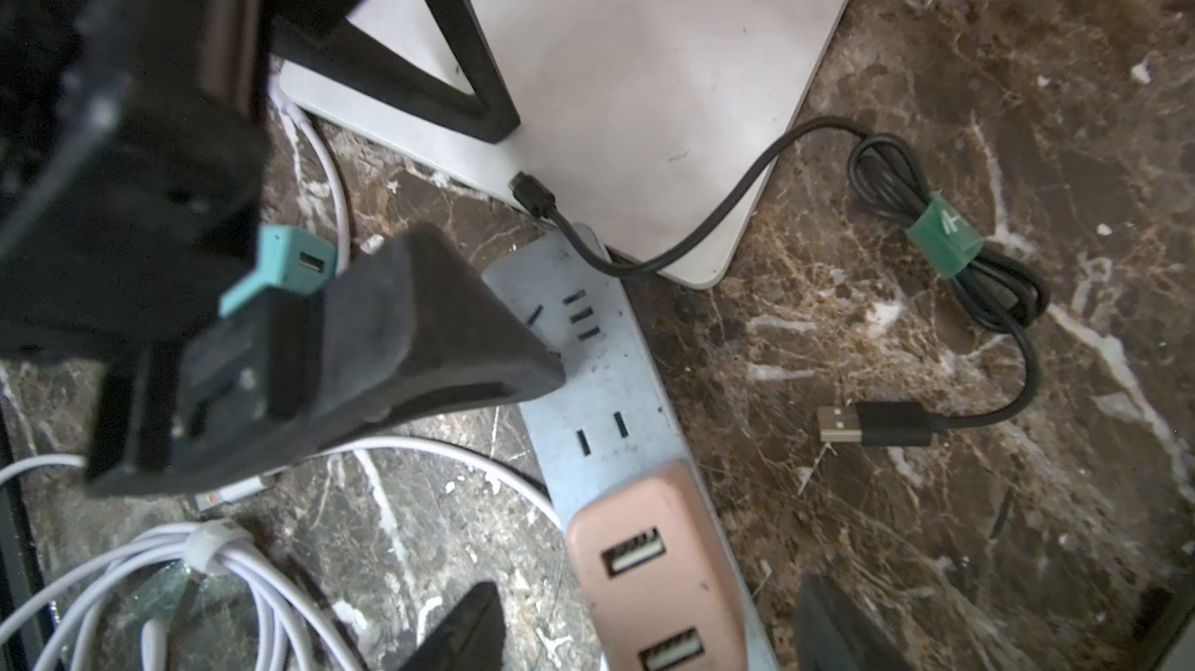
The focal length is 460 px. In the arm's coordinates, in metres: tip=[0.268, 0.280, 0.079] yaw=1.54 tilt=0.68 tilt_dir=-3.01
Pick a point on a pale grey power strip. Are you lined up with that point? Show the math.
Pale grey power strip: at (601, 427)
Where the gripper would land if lowered vertically: (654, 603)
Gap right in the image ≈ -0.021 m
Gap up in the image ≈ 0.034 m
Image right, in the arm's axes = (cos(yaw), sin(yaw)) = (cos(1.54), sin(1.54)) = (0.031, 1.000)
Image up, in the arm's axes = (-sin(yaw), cos(yaw)) = (-1.000, 0.031)
Move = gap right × image right + gap up × image up = -0.021 × (0.031, 1.000) + 0.034 × (-1.000, 0.031) = (-0.035, -0.020) m
New position = tip + move = (0.268, 0.280) + (-0.035, -0.020) = (0.233, 0.260) m
Length of the move = √((-0.035)² + (-0.020)²) = 0.040 m
Lined up (within 0.02 m)? 0.040 ≥ 0.02, so no
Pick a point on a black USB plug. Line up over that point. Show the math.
Black USB plug: at (876, 424)
Where the gripper would land if lowered vertically: (654, 603)
Gap right in the image ≈ 0.065 m
Gap up in the image ≈ 0.036 m
Image right, in the arm's axes = (cos(yaw), sin(yaw)) = (cos(1.54), sin(1.54)) = (0.031, 1.000)
Image up, in the arm's axes = (-sin(yaw), cos(yaw)) = (-1.000, 0.031)
Move = gap right × image right + gap up × image up = 0.065 × (0.031, 1.000) + 0.036 × (-1.000, 0.031) = (-0.034, 0.066) m
New position = tip + move = (0.268, 0.280) + (-0.034, 0.066) = (0.234, 0.346) m
Length of the move = √((-0.034)² + 0.066²) = 0.074 m
Lined up already (within 0.02 m)? 0.074 ≥ 0.02, so no
